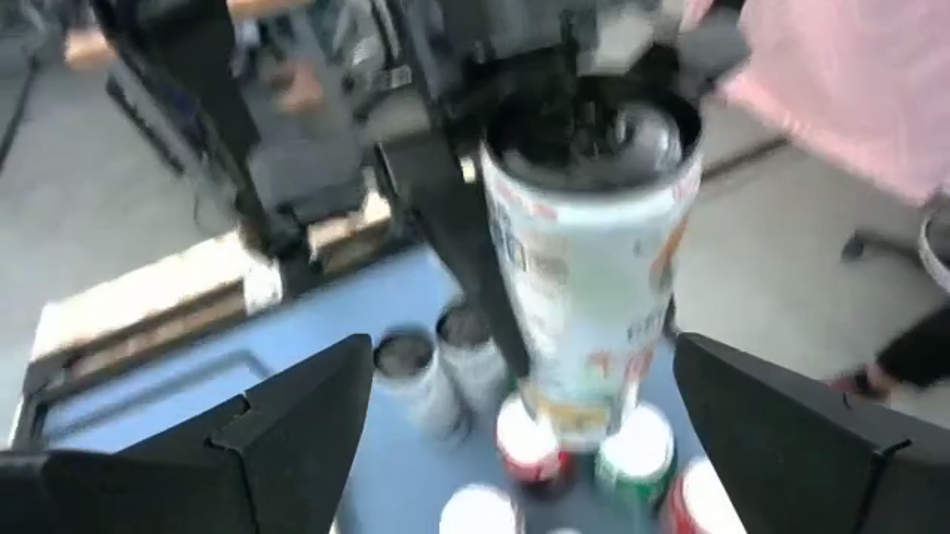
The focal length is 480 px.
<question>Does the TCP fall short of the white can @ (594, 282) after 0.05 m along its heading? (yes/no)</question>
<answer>No.</answer>
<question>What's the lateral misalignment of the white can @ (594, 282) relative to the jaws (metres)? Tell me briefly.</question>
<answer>Roughly 0.021 m to the right for the white can @ (594, 282).</answer>
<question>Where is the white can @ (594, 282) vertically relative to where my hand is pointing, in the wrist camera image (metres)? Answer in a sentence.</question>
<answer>Moving 0.008 m up aligns it.</answer>
